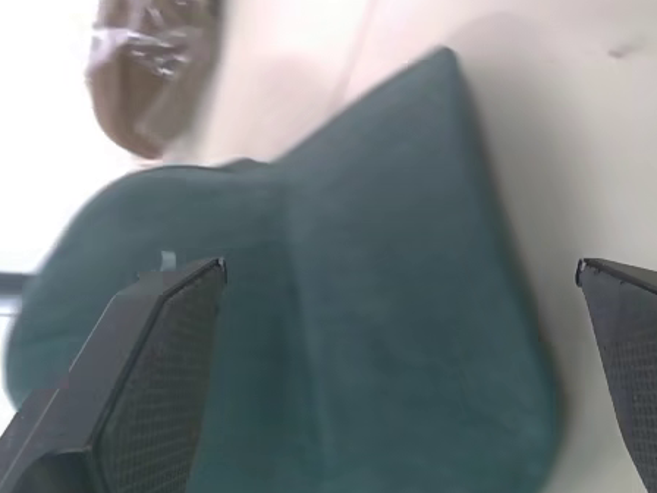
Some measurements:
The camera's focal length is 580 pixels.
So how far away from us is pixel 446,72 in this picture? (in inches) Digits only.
6.1

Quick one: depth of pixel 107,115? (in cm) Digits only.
40.8

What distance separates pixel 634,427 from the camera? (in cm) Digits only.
8.7

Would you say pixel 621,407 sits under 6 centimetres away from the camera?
No.

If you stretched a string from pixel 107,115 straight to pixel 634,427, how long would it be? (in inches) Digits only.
15.6

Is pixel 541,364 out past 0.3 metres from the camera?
No.

